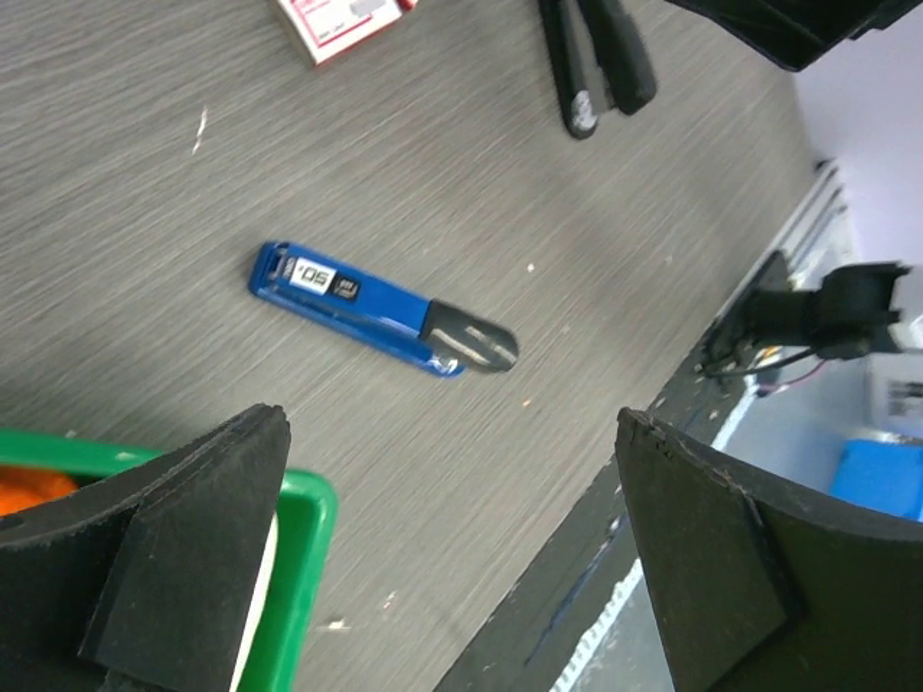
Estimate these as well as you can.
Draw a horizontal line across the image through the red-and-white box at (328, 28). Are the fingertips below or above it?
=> In the image, the fingertips are below the red-and-white box at (328, 28).
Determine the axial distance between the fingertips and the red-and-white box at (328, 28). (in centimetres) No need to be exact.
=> About 25 centimeters along the axis.
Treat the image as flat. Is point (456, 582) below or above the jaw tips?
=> Point (456, 582) appears below the jaw tips in the image.
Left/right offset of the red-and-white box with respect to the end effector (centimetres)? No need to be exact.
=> 7 centimeters left, more or less.
